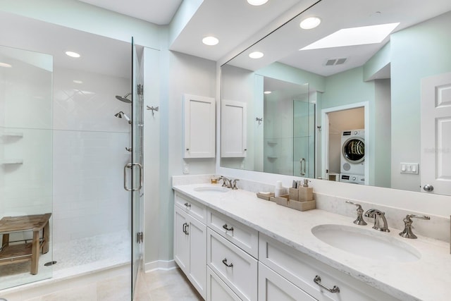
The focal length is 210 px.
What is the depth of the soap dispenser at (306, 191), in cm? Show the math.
Edge pixels: (305, 178), (306, 201)
Physical size ≈ 15.6 cm
Size in pixels = √((306 - 305)² + (201 - 178)²) = 23 px
Depth = focal length × physical size / size in pixels = 210 × 15.6 / 23 = 142.4 cm
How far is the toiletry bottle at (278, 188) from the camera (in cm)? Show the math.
Edge pixels: (279, 180), (278, 196)
Physical size ≈ 12.2 cm
Size in pixels = √((279 - 278)² + (196 - 180)²) = 16 px
Depth = focal length × physical size / size in pixels = 210 × 12.2 / 16 = 160.1 cm
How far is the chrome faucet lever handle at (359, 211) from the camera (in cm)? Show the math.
Edge pixels: (346, 201), (366, 225)
Physical size ≈ 17.1 cm
Size in pixels = √((366 - 346)² + (225 - 201)²) = 31 px
Depth = focal length × physical size / size in pixels = 210 × 17.1 / 31 = 115.8 cm
